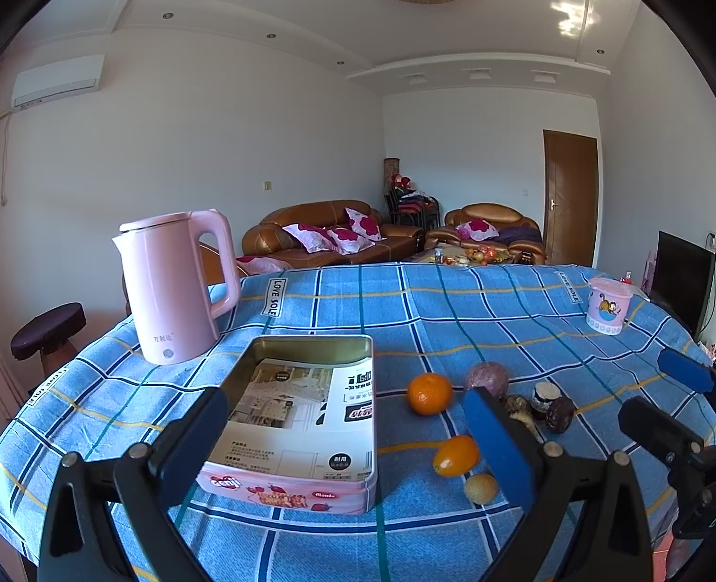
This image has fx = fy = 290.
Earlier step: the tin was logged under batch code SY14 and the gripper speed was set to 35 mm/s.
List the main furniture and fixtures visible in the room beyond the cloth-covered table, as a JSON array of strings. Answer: ["sofa", "armchair", "stool", "door", "air conditioner", "television"]
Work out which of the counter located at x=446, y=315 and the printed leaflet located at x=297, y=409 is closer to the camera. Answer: the printed leaflet
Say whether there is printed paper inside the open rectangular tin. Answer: Yes, there is.
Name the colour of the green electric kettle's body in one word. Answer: Pink
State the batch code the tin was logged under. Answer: Batch code SY14
